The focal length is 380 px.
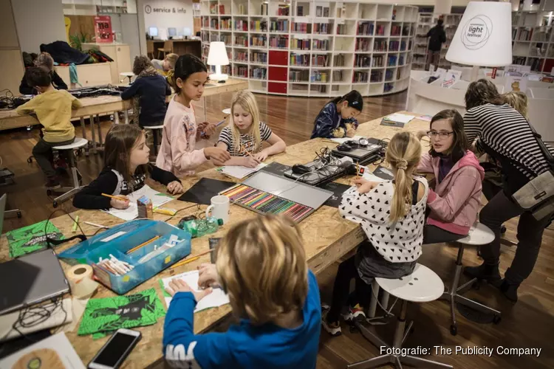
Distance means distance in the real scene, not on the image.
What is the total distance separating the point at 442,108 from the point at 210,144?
337cm

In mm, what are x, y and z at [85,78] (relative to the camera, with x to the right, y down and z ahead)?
(-3434, -1899, 6836)

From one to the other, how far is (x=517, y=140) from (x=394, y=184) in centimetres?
111

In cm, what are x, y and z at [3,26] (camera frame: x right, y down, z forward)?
(-425, -245, 592)

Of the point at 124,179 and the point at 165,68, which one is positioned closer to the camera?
the point at 124,179

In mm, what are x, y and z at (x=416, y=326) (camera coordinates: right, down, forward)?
(864, 883, 2369)

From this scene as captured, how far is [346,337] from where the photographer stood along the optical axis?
225 centimetres

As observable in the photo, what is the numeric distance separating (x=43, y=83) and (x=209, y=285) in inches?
129

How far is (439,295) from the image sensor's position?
1803 mm

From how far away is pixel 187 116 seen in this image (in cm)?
237

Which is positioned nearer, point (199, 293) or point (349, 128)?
point (199, 293)

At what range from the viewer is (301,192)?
6.94 feet

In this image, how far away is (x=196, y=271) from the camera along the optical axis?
4.71 ft

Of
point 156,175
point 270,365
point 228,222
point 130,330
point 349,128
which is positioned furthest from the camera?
point 349,128

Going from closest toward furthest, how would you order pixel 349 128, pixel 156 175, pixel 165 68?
pixel 156 175, pixel 349 128, pixel 165 68

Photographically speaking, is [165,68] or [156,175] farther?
[165,68]

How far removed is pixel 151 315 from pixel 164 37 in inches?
458

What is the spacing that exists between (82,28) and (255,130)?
7660 millimetres

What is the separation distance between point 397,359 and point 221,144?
1.71 m

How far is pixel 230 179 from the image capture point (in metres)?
2.29

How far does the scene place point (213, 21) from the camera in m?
9.91

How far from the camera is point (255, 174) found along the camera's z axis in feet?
7.59

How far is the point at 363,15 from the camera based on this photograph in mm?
9148
